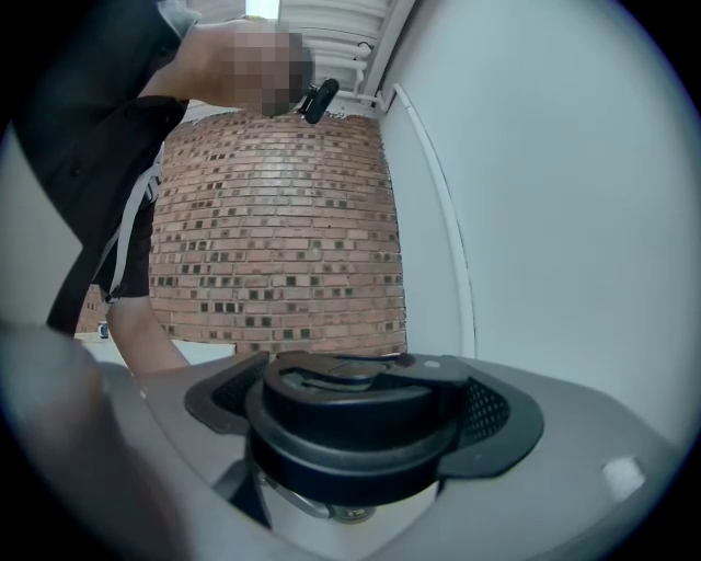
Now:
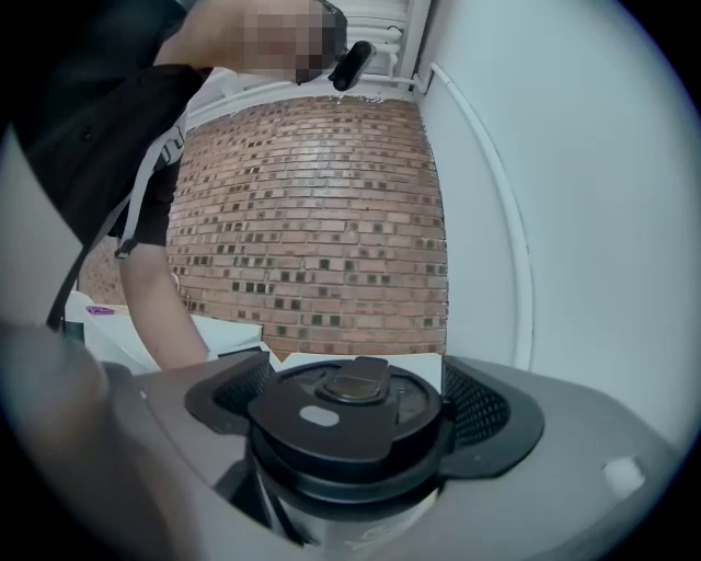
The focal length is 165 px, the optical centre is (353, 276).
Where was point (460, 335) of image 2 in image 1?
[419, 336]
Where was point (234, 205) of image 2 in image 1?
[198, 222]
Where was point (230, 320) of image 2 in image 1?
[202, 341]
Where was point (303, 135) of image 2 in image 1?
[267, 150]
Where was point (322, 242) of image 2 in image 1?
[287, 260]
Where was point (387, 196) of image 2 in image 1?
[347, 214]
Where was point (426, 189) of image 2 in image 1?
[382, 206]
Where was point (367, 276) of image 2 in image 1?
[332, 290]
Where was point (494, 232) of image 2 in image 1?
[440, 249]
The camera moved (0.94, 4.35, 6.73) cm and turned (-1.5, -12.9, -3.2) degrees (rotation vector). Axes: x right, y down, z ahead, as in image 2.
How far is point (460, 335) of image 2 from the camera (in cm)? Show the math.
In image 1: (419, 336)
Lens distortion: too large to triangulate
Estimated depth ≈ 57.8 cm
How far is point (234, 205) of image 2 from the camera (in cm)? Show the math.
In image 1: (198, 222)
Lens distortion: too large to triangulate
Estimated depth ≈ 73.8 cm
